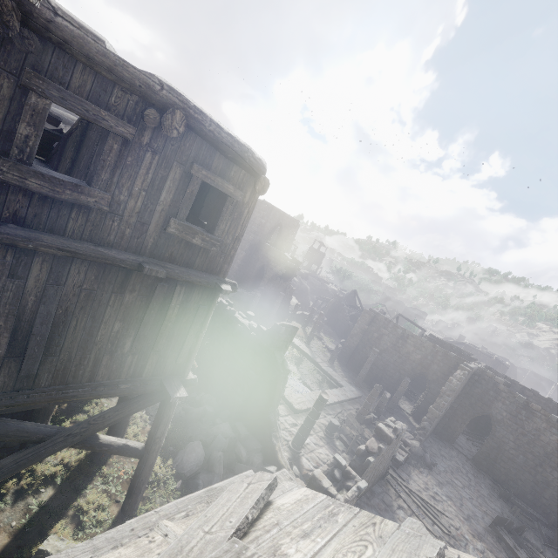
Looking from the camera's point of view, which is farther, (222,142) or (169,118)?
(222,142)

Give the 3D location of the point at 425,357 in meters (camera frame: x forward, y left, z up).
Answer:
(26.06, -13.64, -7.29)

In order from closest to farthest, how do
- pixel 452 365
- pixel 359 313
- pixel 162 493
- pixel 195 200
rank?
pixel 195 200
pixel 162 493
pixel 452 365
pixel 359 313

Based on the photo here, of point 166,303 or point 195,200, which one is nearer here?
point 166,303

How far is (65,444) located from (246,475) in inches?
172

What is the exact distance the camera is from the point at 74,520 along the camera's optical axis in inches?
275

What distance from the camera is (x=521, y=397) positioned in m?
21.2

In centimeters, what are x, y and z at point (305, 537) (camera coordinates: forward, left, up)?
(279, -27, -259)

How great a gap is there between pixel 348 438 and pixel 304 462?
4903 millimetres

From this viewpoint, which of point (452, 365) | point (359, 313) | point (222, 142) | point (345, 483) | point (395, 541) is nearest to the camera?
point (395, 541)

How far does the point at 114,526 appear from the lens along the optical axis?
7258 millimetres

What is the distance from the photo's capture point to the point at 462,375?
817 inches

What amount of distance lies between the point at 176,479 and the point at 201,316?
21.5ft

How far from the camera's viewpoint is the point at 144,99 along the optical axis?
4.40m

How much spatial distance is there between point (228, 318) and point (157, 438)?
7846 mm

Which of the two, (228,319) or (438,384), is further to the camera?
(438,384)

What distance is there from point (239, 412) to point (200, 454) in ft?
9.91

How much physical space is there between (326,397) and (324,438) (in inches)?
171

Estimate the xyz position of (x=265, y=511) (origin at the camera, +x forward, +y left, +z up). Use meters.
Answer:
(3.23, 0.16, -2.69)

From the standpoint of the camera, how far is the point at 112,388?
591 centimetres

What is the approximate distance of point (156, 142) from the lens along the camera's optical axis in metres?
4.74

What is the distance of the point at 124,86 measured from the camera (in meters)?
4.18

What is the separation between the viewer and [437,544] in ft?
9.04
